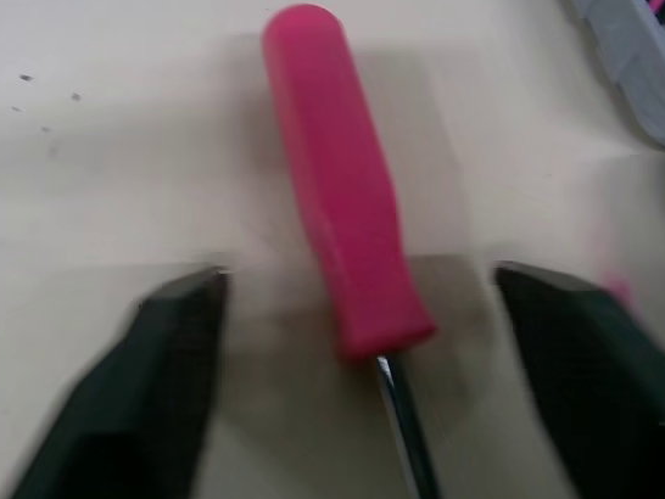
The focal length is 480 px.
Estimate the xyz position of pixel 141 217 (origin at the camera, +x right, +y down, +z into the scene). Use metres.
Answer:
(-0.044, -0.007, 0.110)

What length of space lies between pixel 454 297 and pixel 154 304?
0.06 metres

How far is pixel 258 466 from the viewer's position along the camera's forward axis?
0.293ft

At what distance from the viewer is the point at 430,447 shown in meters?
0.09

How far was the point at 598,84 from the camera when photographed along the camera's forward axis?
0.438 ft

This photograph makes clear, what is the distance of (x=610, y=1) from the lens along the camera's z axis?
12.1cm

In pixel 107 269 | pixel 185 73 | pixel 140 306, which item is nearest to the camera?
pixel 140 306

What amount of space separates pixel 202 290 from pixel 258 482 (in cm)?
3.7

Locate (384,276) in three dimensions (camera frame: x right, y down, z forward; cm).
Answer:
(1.0, 0.5, 9.2)

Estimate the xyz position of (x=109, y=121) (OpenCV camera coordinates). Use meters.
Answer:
(-0.058, -0.033, 0.120)

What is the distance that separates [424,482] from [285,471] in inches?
1.00

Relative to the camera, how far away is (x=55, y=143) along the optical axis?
0.12m

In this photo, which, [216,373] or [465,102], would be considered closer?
[216,373]

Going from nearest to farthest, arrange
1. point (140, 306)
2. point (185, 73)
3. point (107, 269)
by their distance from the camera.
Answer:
point (140, 306) → point (107, 269) → point (185, 73)

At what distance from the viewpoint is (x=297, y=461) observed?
3.56 inches

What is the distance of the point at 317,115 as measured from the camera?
10.0 centimetres

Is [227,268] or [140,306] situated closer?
[140,306]

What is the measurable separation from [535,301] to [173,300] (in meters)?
0.07

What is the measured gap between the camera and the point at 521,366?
3.69 inches

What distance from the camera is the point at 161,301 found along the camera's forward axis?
8.3 centimetres

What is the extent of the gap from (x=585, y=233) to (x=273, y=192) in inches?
2.97

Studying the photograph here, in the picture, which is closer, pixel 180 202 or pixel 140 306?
pixel 140 306

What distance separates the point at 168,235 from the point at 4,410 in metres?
0.05
